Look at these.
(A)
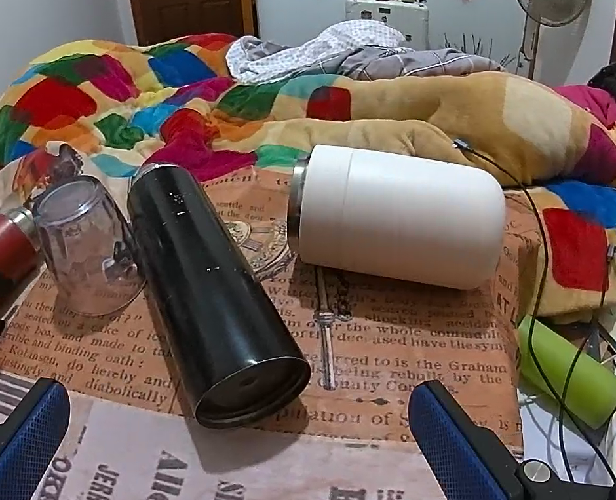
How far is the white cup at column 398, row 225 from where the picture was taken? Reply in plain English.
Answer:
Around 238 millimetres.
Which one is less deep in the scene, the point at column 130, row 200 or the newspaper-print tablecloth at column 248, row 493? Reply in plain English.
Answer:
The newspaper-print tablecloth at column 248, row 493 is closer to the camera.
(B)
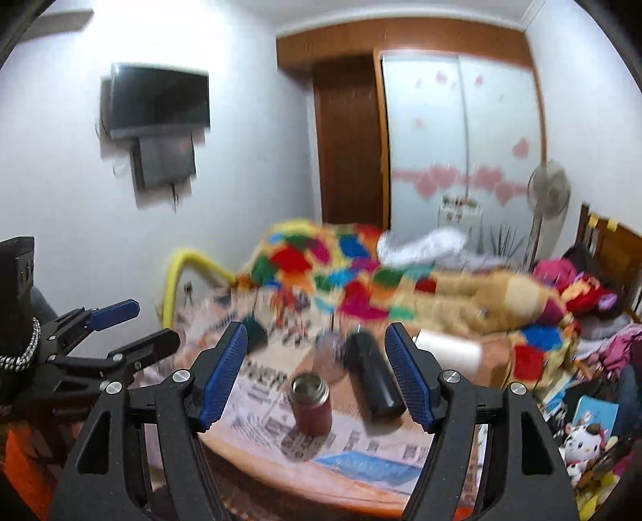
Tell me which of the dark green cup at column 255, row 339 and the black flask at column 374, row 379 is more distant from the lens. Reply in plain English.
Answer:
Farther: the dark green cup
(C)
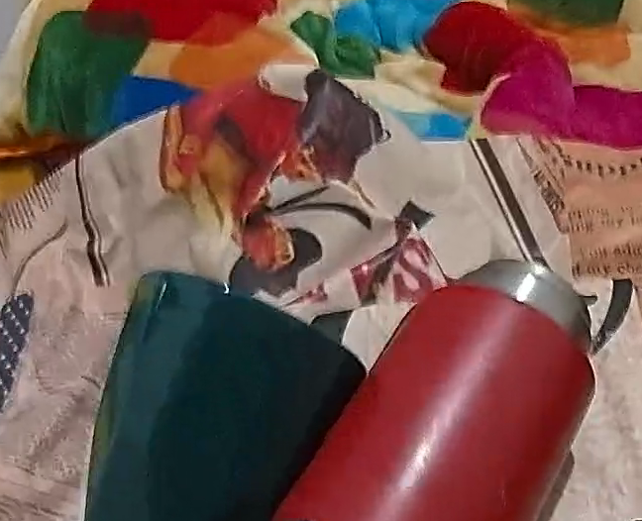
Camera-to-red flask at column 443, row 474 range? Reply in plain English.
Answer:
About 129 millimetres.
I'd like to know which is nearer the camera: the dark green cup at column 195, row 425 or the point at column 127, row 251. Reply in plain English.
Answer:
The dark green cup at column 195, row 425, by the look of it.
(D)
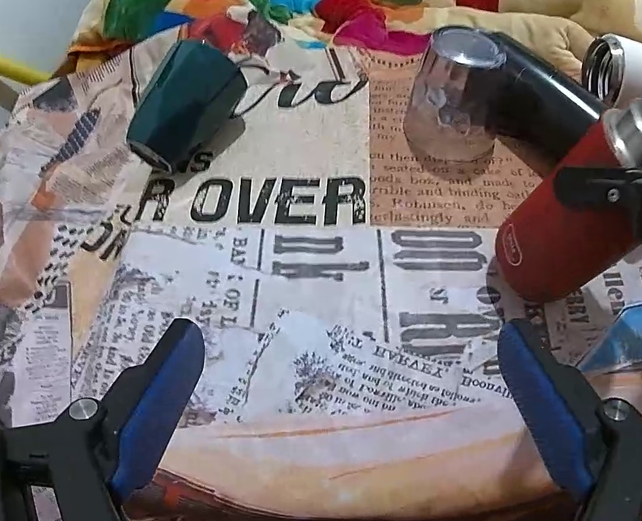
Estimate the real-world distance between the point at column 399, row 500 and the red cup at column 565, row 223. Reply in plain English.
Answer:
Around 155 millimetres, point to point.
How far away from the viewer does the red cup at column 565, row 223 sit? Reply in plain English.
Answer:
165 millimetres, roughly.
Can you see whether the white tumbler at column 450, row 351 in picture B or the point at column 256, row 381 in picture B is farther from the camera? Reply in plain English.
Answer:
The point at column 256, row 381 in picture B is deeper.
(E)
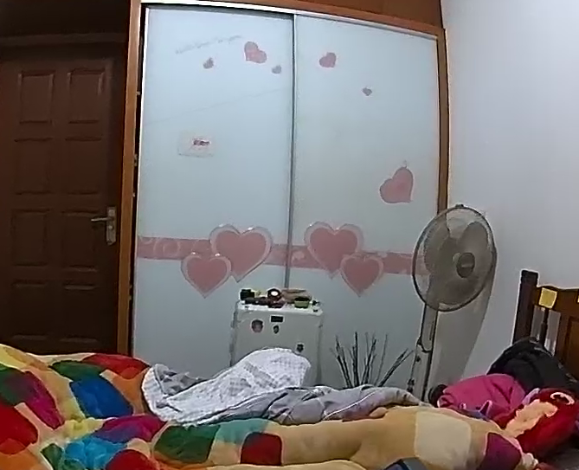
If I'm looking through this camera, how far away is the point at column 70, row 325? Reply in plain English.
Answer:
Roughly 2833 millimetres from the viewpoint.
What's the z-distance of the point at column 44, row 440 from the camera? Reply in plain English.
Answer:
I'd estimate 891 millimetres.
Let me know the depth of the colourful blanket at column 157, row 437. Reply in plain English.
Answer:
About 1011 millimetres from the camera.
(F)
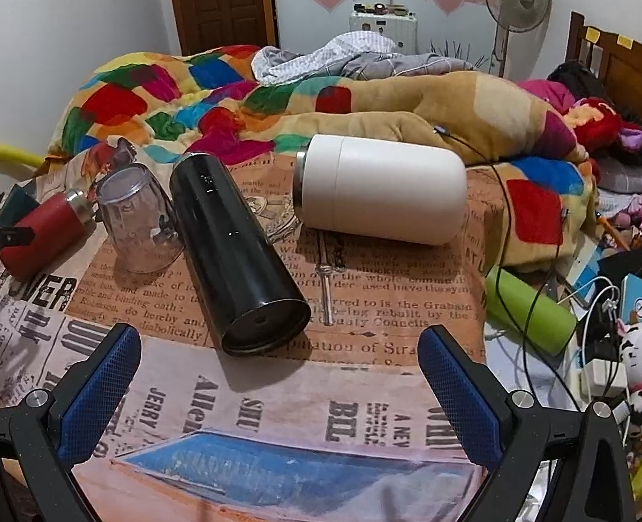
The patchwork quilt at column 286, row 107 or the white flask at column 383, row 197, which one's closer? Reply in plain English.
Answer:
Pretty sure it's the white flask.
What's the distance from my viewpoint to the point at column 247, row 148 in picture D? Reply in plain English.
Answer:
310 millimetres from the camera.
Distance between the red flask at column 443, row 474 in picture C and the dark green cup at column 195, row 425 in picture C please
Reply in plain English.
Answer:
approx 61 millimetres
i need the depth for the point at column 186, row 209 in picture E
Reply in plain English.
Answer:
I'd estimate 2393 millimetres.
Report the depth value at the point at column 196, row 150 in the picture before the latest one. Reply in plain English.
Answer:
Close to 2396 millimetres.
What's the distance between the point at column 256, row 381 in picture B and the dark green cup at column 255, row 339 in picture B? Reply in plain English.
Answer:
~104 millimetres
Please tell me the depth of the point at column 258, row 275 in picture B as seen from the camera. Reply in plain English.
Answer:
About 988 millimetres.
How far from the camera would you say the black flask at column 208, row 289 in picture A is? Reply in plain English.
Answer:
203 millimetres.
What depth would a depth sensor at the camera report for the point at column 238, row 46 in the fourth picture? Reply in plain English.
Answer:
Roughly 449 millimetres.
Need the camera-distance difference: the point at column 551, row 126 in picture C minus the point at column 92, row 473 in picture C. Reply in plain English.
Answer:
It's 253 millimetres farther away.
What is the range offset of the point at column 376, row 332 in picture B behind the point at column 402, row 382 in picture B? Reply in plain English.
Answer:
Estimated 576 millimetres.
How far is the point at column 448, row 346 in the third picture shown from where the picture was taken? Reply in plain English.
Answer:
Its depth is about 150 millimetres.
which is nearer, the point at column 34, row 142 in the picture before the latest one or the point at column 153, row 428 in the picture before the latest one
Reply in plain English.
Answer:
The point at column 153, row 428 in the picture before the latest one sits closer.
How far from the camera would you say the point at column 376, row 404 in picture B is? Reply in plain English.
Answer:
Maybe 332 millimetres.
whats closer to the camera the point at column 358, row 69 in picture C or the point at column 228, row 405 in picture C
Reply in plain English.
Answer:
The point at column 228, row 405 in picture C, it seems.
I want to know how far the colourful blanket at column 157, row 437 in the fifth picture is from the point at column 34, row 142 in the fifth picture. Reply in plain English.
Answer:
About 2335 millimetres, straight-line.
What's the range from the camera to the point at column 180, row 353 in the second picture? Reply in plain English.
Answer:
Approximately 599 millimetres.
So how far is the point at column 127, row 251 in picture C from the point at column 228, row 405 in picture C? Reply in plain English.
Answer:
Estimated: 314 millimetres.
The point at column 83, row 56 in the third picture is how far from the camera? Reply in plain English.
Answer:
About 505 millimetres from the camera.
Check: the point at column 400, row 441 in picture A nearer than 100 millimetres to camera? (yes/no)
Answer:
no
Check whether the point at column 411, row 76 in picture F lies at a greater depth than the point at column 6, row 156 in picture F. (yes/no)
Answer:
no
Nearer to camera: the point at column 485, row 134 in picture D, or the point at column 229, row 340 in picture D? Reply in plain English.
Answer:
The point at column 229, row 340 in picture D, I think.
